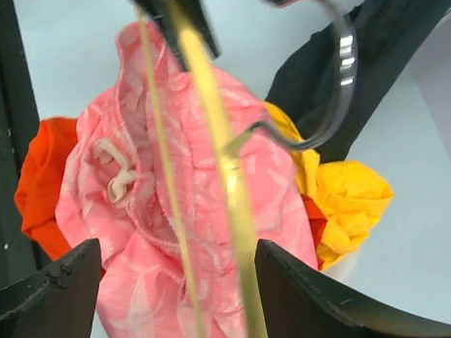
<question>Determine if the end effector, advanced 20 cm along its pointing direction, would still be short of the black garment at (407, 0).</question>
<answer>yes</answer>
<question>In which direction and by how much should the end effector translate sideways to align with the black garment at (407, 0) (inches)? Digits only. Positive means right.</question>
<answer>7.9</answer>
